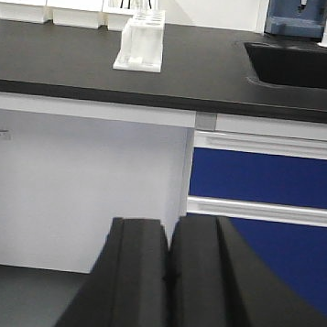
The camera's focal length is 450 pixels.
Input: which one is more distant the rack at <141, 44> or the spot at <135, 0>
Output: The spot at <135, 0>
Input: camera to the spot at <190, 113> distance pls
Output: 831 millimetres
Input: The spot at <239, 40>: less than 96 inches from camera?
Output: Yes
